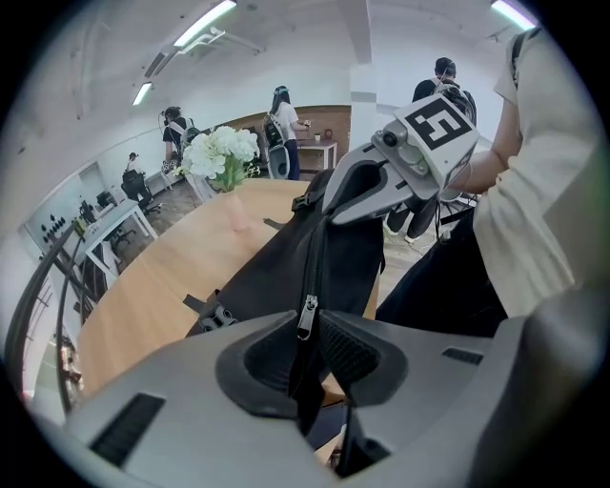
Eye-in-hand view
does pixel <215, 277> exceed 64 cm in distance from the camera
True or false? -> false
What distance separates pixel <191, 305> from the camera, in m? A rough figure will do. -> The depth is 0.25 m.
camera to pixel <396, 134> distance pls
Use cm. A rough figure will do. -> I'd say 11 cm.
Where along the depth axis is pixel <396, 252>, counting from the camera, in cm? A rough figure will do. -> Looks like 140 cm.
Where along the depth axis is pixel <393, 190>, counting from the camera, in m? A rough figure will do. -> That's 0.14 m.
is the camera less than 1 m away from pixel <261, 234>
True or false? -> true
